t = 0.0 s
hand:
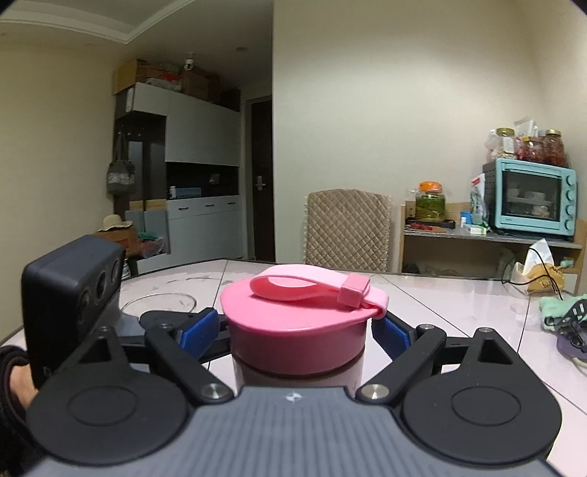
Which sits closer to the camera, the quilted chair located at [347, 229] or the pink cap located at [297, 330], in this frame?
The pink cap.
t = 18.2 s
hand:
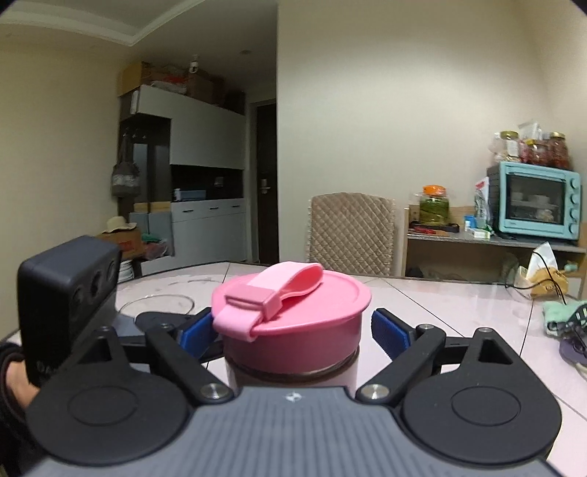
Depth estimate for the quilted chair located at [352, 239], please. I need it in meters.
1.3 m.
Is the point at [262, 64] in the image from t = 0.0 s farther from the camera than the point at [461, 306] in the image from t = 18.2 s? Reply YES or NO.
YES.
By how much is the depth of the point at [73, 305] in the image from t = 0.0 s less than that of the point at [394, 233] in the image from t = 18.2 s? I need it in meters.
1.2 m.
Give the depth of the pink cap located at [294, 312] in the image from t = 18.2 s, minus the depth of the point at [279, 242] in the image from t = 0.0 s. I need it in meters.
-1.5 m.
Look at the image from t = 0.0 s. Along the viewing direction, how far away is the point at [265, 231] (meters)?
3.3 m.
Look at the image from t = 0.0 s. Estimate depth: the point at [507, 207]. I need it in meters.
0.9 m.
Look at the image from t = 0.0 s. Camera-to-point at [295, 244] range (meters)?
1.6 m.
